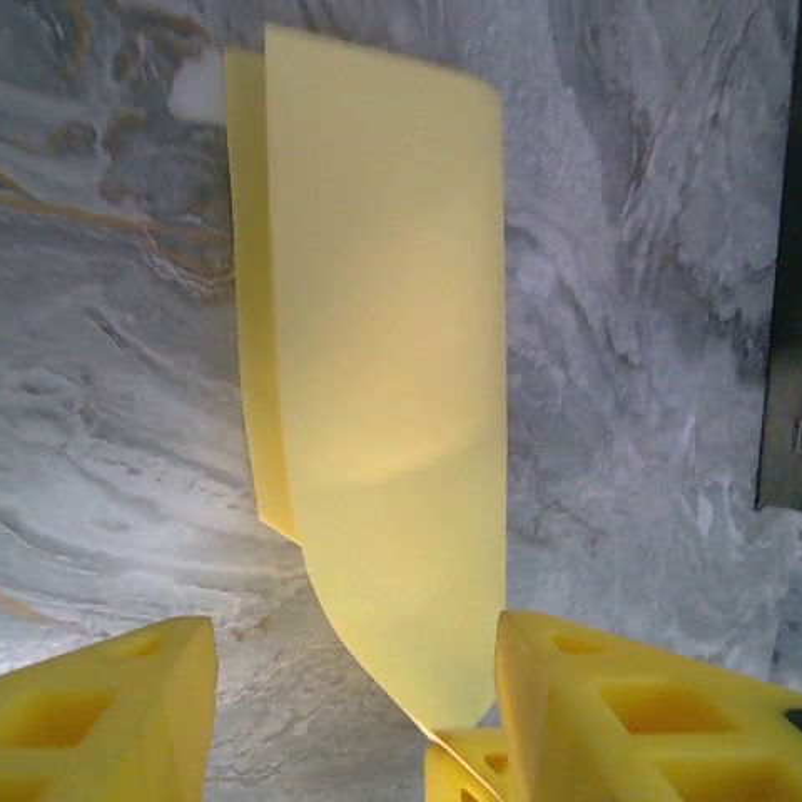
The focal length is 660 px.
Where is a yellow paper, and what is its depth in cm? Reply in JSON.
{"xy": [380, 159], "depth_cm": 16.5}
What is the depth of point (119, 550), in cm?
14.1
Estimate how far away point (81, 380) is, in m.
0.13
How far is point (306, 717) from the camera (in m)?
0.19
